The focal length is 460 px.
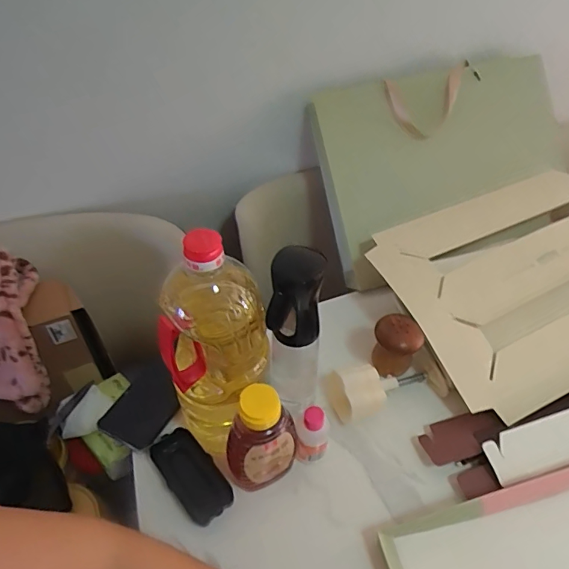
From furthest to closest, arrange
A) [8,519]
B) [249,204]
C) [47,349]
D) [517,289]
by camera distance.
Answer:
[249,204] > [47,349] > [517,289] > [8,519]

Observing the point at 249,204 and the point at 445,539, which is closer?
the point at 445,539

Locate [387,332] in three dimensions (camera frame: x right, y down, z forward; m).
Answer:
(0.132, 0.061, 0.590)

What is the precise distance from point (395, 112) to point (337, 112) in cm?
10.1

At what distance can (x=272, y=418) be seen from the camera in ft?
1.444

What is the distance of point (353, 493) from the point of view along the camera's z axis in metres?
0.527

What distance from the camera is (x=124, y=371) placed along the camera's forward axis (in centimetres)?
78.0

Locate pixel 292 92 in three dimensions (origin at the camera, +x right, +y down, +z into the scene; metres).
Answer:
(0.014, -0.321, 0.766)

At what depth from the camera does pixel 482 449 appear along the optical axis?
530mm

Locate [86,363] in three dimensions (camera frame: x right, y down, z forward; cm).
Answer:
(-31.1, 12.4, 72.0)

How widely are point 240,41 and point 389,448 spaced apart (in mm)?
526

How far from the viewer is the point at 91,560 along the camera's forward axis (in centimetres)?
33.4

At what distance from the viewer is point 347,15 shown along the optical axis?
588 millimetres

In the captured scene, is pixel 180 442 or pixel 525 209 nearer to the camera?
pixel 180 442

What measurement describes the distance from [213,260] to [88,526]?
229 mm

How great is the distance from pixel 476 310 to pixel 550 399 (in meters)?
0.137

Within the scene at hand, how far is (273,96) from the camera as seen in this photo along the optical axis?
0.783 metres

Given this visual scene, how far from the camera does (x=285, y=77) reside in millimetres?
714

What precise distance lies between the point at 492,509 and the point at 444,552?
0.395 feet

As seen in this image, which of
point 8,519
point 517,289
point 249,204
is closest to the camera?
point 8,519

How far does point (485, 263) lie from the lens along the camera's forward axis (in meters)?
0.639

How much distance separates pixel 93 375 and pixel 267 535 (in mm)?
394

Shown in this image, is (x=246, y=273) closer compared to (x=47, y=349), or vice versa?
(x=246, y=273)
